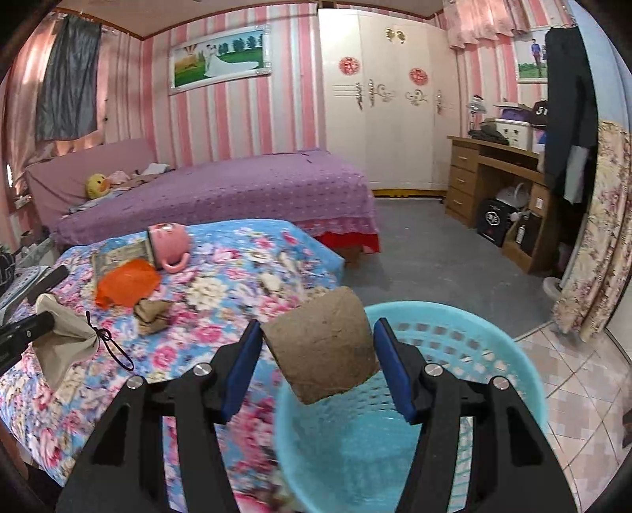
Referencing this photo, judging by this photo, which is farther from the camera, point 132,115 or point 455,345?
point 132,115

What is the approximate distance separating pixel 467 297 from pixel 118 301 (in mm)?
1273

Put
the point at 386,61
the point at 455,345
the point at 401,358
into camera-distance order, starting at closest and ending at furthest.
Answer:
1. the point at 401,358
2. the point at 455,345
3. the point at 386,61

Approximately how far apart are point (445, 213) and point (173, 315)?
2335 millimetres

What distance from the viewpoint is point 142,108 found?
84.32 inches

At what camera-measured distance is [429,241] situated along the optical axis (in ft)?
5.105

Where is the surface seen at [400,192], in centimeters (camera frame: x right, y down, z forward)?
(91.2, -72.4, 248.2)

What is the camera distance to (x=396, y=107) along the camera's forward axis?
2044mm

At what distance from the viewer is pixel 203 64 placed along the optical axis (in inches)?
79.77

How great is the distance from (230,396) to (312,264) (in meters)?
0.387

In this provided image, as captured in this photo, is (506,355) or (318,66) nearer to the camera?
(506,355)

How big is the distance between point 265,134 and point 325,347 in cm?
302.0

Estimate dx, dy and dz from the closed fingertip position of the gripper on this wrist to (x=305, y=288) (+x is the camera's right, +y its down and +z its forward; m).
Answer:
(-0.019, 0.012, 0.270)

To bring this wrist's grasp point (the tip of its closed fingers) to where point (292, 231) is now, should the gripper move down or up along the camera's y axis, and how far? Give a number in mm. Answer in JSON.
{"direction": "up", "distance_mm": 94}

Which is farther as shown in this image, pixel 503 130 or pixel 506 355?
pixel 503 130

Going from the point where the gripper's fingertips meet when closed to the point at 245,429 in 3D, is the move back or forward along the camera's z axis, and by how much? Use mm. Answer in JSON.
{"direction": "forward", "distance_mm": 20}

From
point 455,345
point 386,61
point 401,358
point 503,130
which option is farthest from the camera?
point 386,61

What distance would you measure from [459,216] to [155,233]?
7.126 feet

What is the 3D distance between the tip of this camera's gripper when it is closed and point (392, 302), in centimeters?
16.1

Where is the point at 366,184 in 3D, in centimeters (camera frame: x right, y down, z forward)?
(22.4, -33.8, 104.7)

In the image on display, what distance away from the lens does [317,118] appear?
8.507 feet

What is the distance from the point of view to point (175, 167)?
2.645 metres

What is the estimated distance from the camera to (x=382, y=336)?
0.333 ft

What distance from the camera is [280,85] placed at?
234.5 centimetres

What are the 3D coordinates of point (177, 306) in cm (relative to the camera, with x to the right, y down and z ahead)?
(-18.5, 6.3, 28.1)

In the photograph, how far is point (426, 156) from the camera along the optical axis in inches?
90.67

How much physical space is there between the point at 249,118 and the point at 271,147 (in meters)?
0.472
